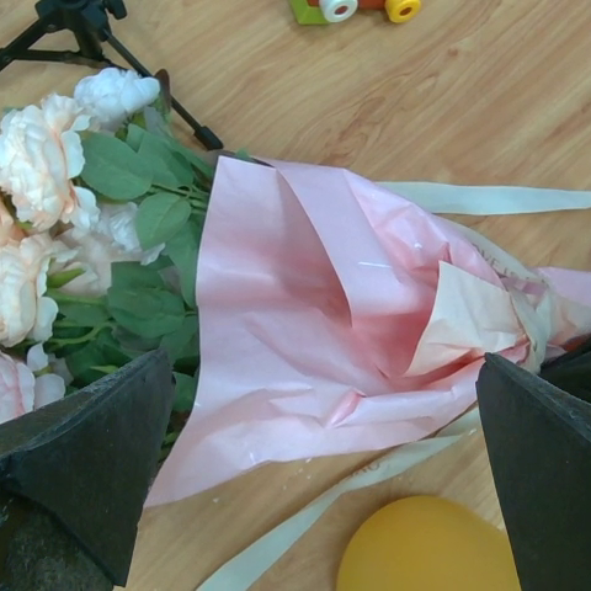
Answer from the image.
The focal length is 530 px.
How much do the fingers need to go left or right to get in line with the pale pink wrapping paper near (292, 388)? Tell me briefly.
Roughly 1.9cm left.
State the lateral offset of the small black tripod near (17, 52) with respect to the gripper tips. Answer in a sentence.
It comes to 20.5cm left.
Along the approach direction, how far is the small black tripod near (17, 52) past the fingertips? Tell me briefly.
Close to 26.4cm.
Along the approach axis only, how far from the fingertips to the pale pink wrapping paper near (292, 388)? Tell me briefly.
Around 6.5cm to go.
